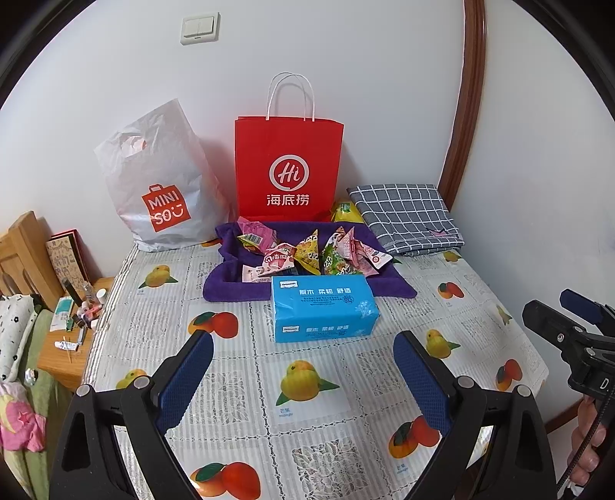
Between the purple cloth @ (230, 284) and point (232, 429), the one that comes first in depth is point (232, 429).
In terms of distance to the camera, between the tissue pack @ (322, 307) and the desk @ (238, 385) the larger belongs to the tissue pack.
When point (230, 107) and point (344, 141) are compared by distance to the camera, the closer is point (230, 107).
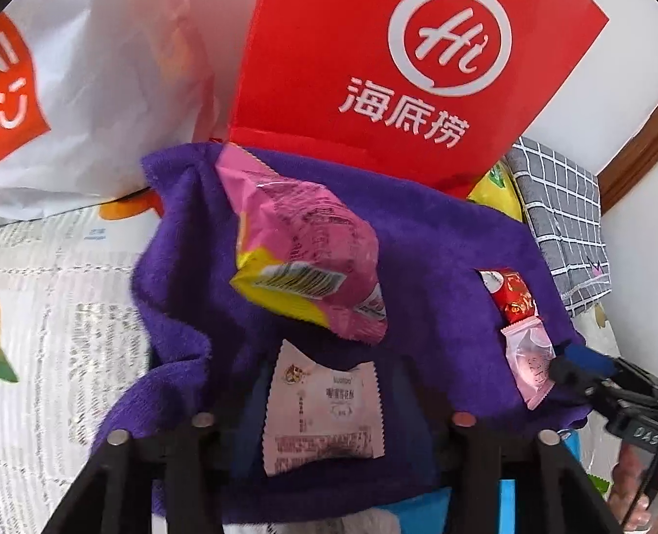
Between point (173, 277) and the purple towel @ (436, 264), the one that comes first in depth is point (173, 277).
In terms of distance to the camera, between the grey checked cloth @ (562, 220) and the red Haidilao paper bag @ (411, 54) the larger belongs to the grey checked cloth.
When the white snack packet @ (321, 415) and point (490, 115) are compared by distance to the camera, the closer is the white snack packet @ (321, 415).
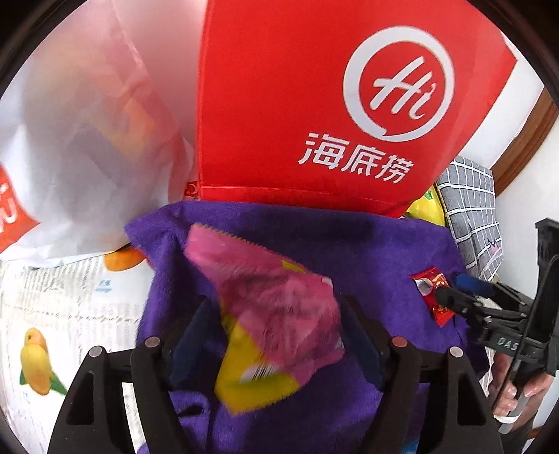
Between point (375, 233) and the pink-and-yellow packet @ (269, 314), the one that comes first in depth is the pink-and-yellow packet @ (269, 314).
In terms of distance to the camera, between point (188, 212) and point (284, 366) the larger belongs to point (188, 212).
When point (159, 313) and point (398, 273) are compared by distance to the camera, the closer is point (159, 313).
